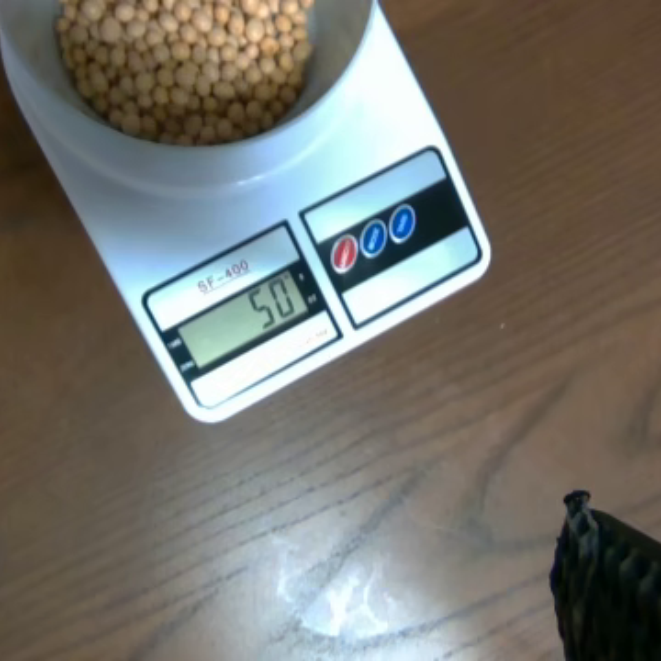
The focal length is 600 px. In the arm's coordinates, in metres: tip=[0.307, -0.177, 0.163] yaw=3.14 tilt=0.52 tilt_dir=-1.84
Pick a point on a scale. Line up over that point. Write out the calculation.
Scale: pixel (291, 237)
Where the gripper would land: (218, 423)
Gap right in the picture ≈ 0.028 m
Gap up in the picture ≈ 0.078 m
Picture right, in the arm's axes = (cos(yaw), sin(yaw)) = (cos(3.14), sin(3.14)) = (-1.000, 0.002)
Picture up, in the arm's axes = (-sin(yaw), cos(yaw)) = (-0.002, -1.000)
Move = gap right * picture right + gap up * picture up = 0.028 * (-1.000, 0.002) + 0.078 * (-0.002, -1.000) = (-0.028, -0.078) m
New position = tip + move = (0.307, -0.177) + (-0.028, -0.078) = (0.279, -0.255) m
Length of the move = sqrt((-0.028)^2 + (-0.078)^2) = 0.083 m
Lined up already (within 0.02 m)? 0.083 >= 0.02, so no
